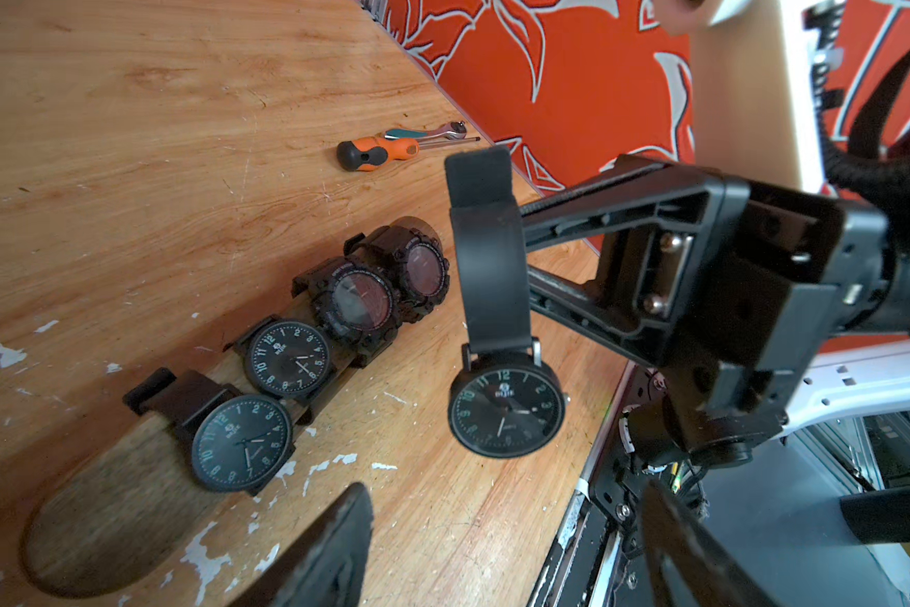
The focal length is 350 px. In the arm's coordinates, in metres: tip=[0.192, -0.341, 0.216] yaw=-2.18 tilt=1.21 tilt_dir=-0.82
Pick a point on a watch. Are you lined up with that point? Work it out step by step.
Watch: at (505, 411)
Going straight down, the gripper lands at: (358, 559)
Error right in the picture ≈ 0.003 m
Error up in the picture ≈ 0.025 m
Picture right, in the arm's axes = (cos(yaw), sin(yaw)) = (cos(-2.18), sin(-2.18)) = (-0.572, -0.820)
Picture up, in the arm's axes = (-sin(yaw), cos(yaw)) = (0.820, -0.572)
Move = error right * picture right + error up * picture up = 0.003 * (-0.572, -0.820) + 0.025 * (0.820, -0.572) = (0.019, -0.017) m
New position = tip + move = (0.192, -0.341) + (0.019, -0.017) = (0.211, -0.358) m
Length of the move = sqrt(0.019^2 + (-0.017)^2) = 0.025 m
Lined up (within 0.02 m)? 0.025 >= 0.02, so no
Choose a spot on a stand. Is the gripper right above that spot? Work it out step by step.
Stand: at (107, 528)
Going straight down, the gripper lands at: (358, 559)
Error right in the picture ≈ -0.110 m
Error up in the picture ≈ 0.000 m
Picture right, in the arm's axes = (cos(yaw), sin(yaw)) = (cos(-2.18), sin(-2.18)) = (-0.572, -0.820)
Picture up, in the arm's axes = (-sin(yaw), cos(yaw)) = (0.820, -0.572)
Move = error right * picture right + error up * picture up = -0.110 * (-0.572, -0.820) + 0.000 * (0.820, -0.572) = (0.063, 0.090) m
New position = tip + move = (0.192, -0.341) + (0.063, 0.090) = (0.255, -0.251) m
Length of the move = sqrt(0.063^2 + 0.090^2) = 0.110 m
Lined up (within 0.02 m)? 0.110 >= 0.02, so no
